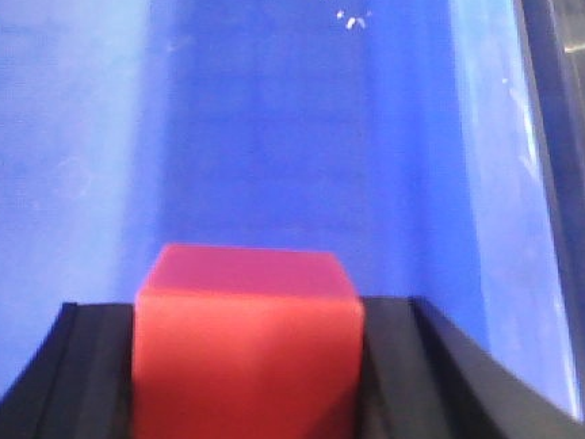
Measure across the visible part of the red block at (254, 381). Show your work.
Physical span ≈ 3.2 cm
Endpoints: (133, 375), (356, 387)
Span in the image = sqrt((356 - 133)^2 + (387 - 375)^2) = 223 px
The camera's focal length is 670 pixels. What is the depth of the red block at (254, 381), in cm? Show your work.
Depth = focal length * physical span / span in the image = 670 * 3.2 / 223 = 9.6 cm
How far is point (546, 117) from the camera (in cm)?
36.7
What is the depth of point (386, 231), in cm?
33.8
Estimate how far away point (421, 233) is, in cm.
27.2
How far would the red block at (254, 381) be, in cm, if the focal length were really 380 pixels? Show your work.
Depth = focal length * physical span / span in the image = 380 * 3.2 / 223 = 5.5 cm
